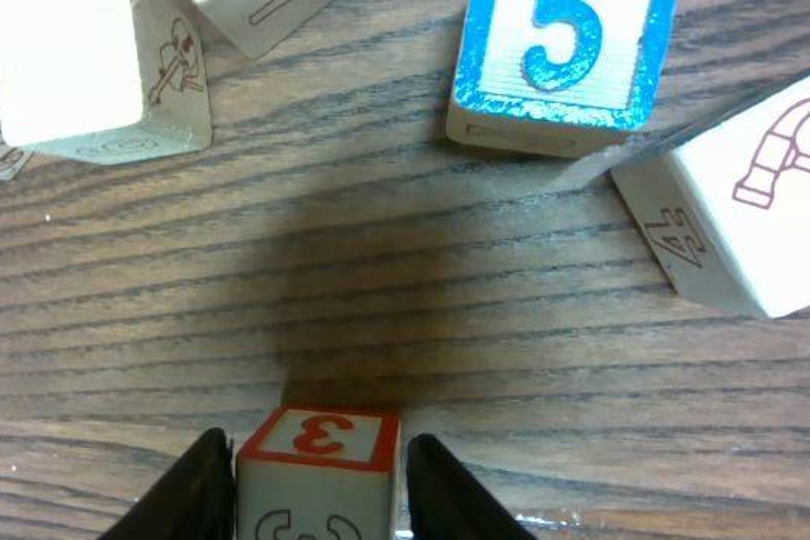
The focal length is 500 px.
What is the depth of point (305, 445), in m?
0.098
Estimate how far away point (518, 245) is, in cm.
11.0
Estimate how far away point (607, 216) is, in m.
0.106
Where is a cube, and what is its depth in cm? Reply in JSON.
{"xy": [726, 190], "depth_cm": 7.5}
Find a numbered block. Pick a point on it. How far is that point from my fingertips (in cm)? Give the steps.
Where the fingertips would meet: pixel (331, 458), depth: about 9.5 cm
Numbered block: pixel (561, 60), depth: about 7.8 cm
Forward = object depth - fingertip depth = 7.8 - 9.5 = -1.7 cm
Right of the fingertips: about 3.6 cm
Down from the fingertips: about -6.8 cm
Straight-line distance = sqrt(forward^2 + right^2 + down^2) = sqrt((-1.7)^2 + 3.6^2 + (-6.8)^2) = 7.9 cm
